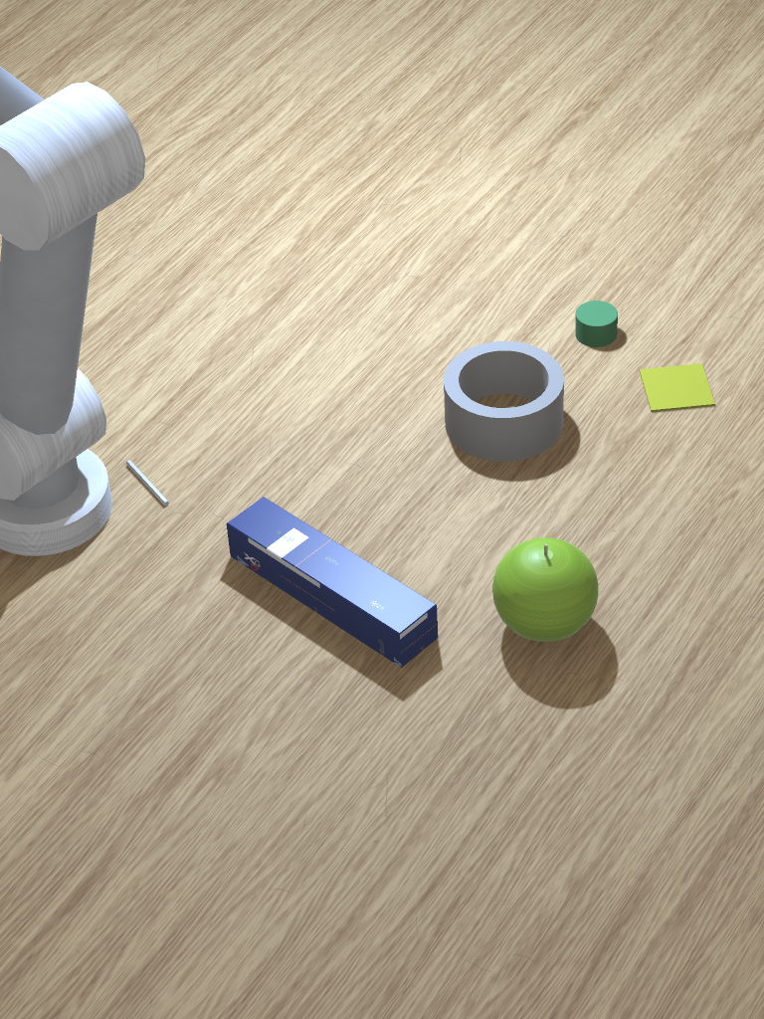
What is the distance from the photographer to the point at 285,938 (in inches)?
61.53

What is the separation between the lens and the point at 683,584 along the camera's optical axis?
1.797 meters

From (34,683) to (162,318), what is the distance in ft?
1.487

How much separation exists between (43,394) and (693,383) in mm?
577

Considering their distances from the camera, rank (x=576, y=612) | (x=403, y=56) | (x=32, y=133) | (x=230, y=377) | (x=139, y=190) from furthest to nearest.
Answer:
(x=403, y=56) > (x=139, y=190) > (x=230, y=377) > (x=576, y=612) > (x=32, y=133)

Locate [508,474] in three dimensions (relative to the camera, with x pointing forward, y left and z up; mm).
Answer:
(1901, -106, 29)

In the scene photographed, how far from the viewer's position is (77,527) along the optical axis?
1.842 m

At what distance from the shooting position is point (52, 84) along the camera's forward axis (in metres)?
2.377

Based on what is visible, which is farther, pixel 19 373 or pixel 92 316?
pixel 92 316

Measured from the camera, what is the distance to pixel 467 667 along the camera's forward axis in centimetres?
174.2

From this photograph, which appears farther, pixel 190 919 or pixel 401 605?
pixel 401 605

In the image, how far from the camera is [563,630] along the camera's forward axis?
1723 millimetres

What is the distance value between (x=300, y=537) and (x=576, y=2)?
90.6 cm

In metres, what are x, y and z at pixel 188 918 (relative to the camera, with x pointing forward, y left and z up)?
(1.579, 0.134, -0.284)

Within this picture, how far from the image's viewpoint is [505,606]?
1.725 m

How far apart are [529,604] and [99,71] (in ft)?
3.132

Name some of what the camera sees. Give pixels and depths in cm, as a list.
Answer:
- cylinder (596, 323): 200.5 cm
- box (333, 581): 176.2 cm

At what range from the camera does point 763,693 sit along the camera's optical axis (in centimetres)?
170.9
